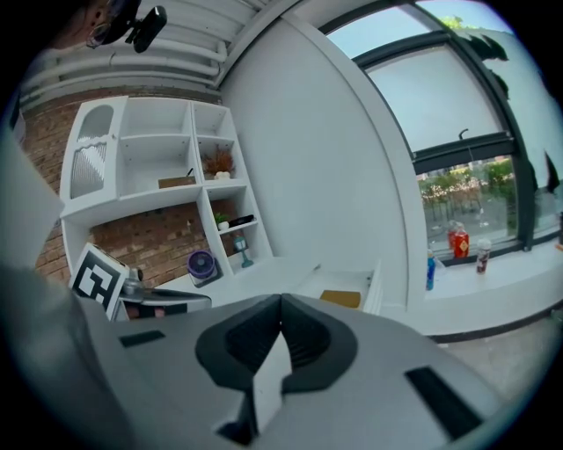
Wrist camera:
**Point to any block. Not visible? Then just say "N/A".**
(339,300)

